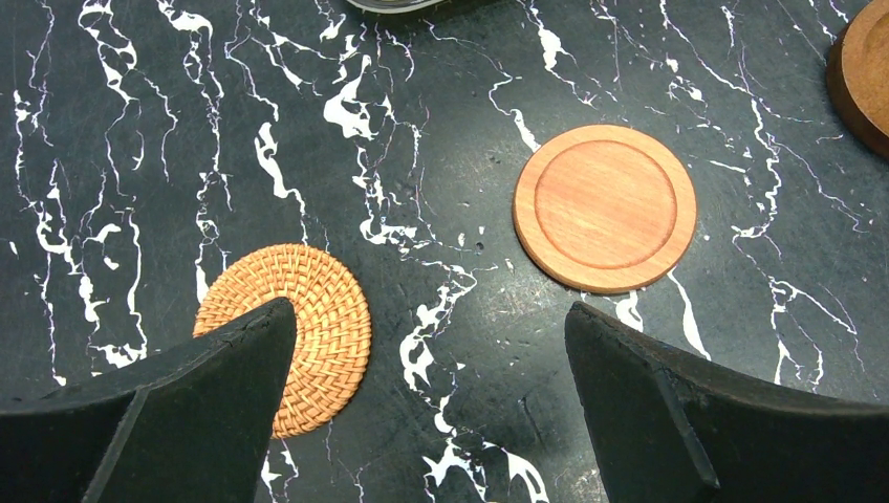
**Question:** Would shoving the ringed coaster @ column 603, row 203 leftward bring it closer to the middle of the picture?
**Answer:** yes

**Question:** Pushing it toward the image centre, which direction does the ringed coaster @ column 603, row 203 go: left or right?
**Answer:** left

